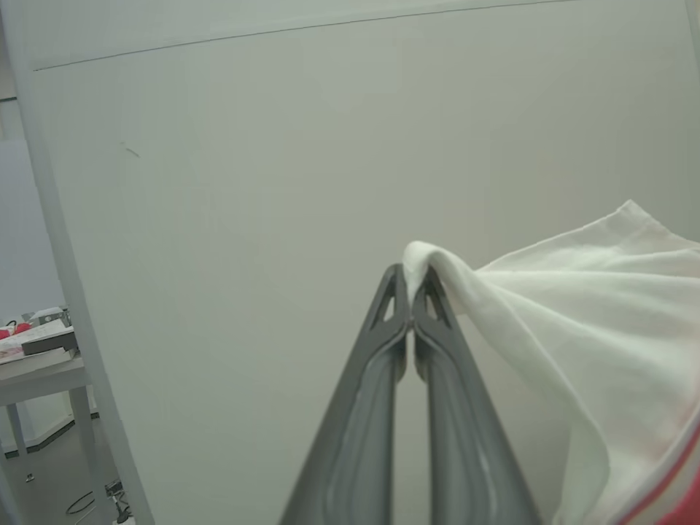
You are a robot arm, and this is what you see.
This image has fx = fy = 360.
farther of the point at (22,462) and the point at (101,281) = the point at (22,462)
